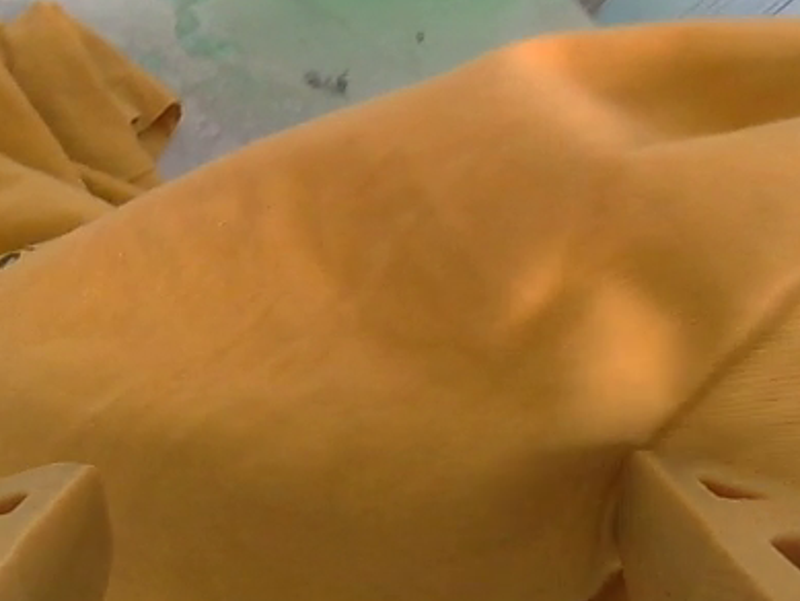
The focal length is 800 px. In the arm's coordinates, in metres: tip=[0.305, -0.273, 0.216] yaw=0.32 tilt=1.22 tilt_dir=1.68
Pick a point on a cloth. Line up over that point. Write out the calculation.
Cloth: pixel (360, 363)
Where the gripper would land: (337, 503)
Offset right in the picture ≈ -0.001 m
Offset up in the picture ≈ 0.015 m
Picture right, in the arm's axes = (cos(yaw), sin(yaw)) = (cos(0.32), sin(0.32)) = (0.949, 0.315)
Picture up, in the arm's axes = (-sin(yaw), cos(yaw)) = (-0.315, 0.949)
Move = offset right × picture right + offset up × picture up = -0.001 × (0.949, 0.315) + 0.015 × (-0.315, 0.949) = (-0.006, 0.014) m
New position = tip + move = (0.305, -0.273) + (-0.006, 0.014) = (0.299, -0.259) m
Distance to move = √((-0.006)² + 0.014²) = 0.015 m
Lined up before the move (within 0.02 m)? 0.015 < 0.02, so yes
